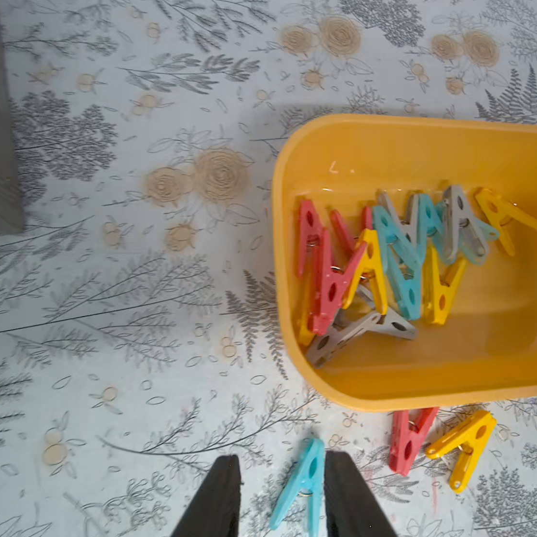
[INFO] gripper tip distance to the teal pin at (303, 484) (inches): 5.3
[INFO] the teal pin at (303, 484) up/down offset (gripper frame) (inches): down: 4.5
